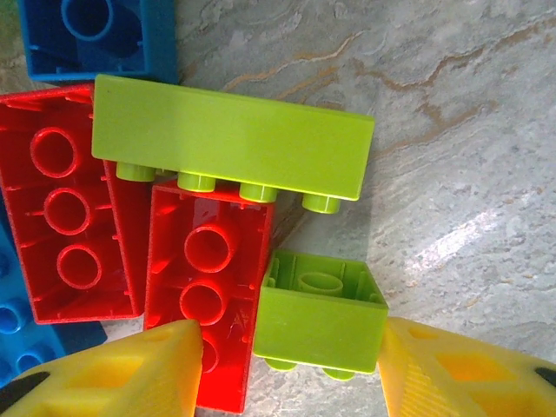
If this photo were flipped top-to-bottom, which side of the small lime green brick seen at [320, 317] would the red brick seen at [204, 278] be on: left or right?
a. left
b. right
a.
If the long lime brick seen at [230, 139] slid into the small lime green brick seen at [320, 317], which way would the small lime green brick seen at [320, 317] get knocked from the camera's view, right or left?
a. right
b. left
a.
